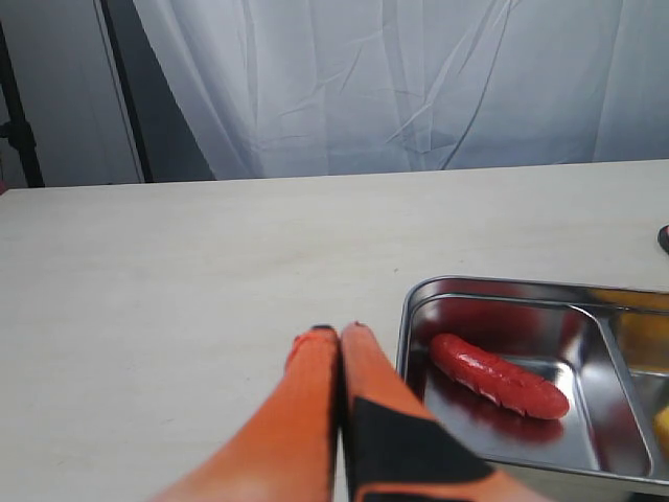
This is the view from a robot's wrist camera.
- need to line up on the sausage at 509,386, how much each way
- Roughly 11.4 cm right and 14.4 cm down.
- tcp to the sausage at 509,386 along the approach axis, how far
- 18.0 cm ahead.
